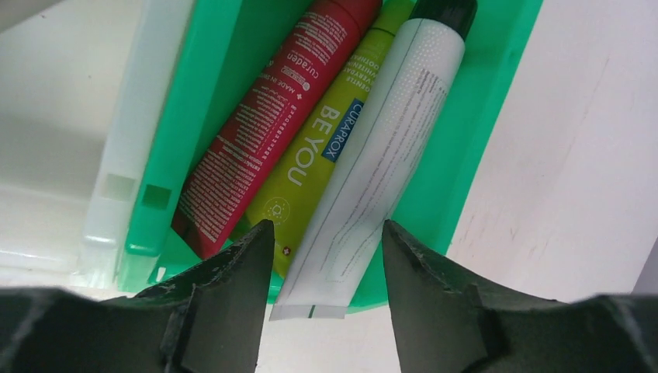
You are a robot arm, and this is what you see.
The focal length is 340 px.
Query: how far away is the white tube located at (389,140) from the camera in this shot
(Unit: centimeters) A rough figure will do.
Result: 13cm
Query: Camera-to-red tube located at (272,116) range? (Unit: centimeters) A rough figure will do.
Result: 14cm
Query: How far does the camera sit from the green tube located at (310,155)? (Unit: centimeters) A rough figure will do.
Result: 15cm
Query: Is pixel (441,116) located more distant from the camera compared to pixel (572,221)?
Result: No
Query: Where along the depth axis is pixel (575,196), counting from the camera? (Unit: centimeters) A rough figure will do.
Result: 30cm
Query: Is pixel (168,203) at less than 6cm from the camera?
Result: No
